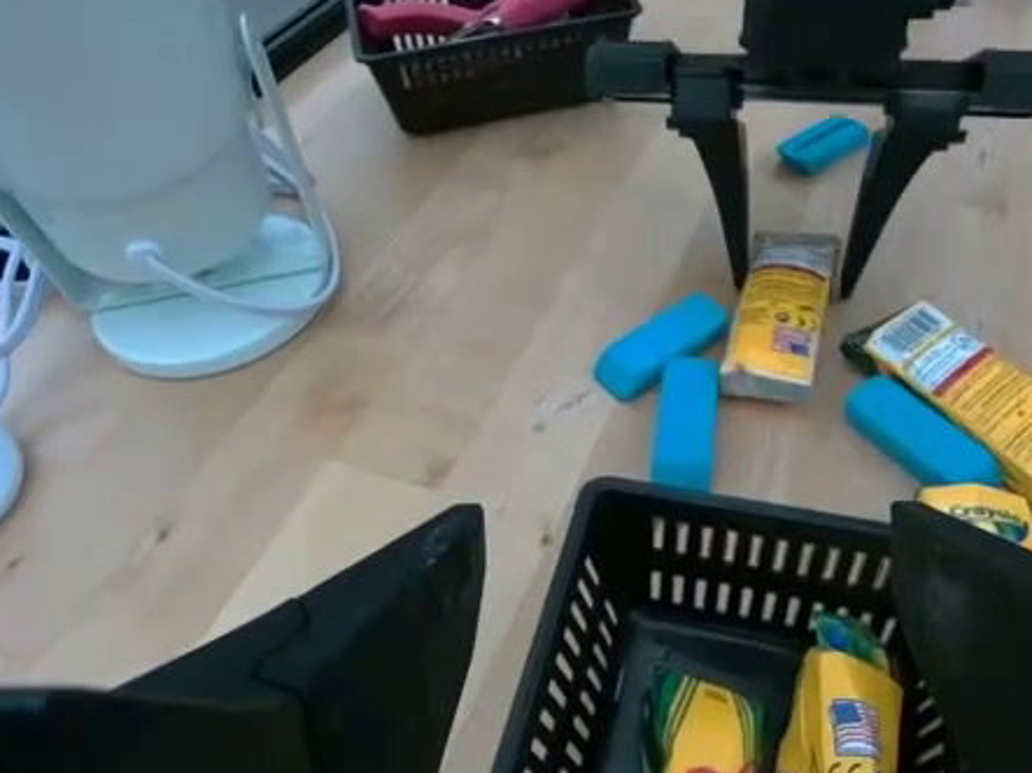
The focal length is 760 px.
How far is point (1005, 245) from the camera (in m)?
0.36
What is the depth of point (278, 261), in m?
0.35
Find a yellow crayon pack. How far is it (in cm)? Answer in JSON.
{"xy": [842, 741], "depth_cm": 18.7}
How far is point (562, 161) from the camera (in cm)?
42.6
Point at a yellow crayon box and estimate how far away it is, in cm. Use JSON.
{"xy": [986, 506], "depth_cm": 24.7}
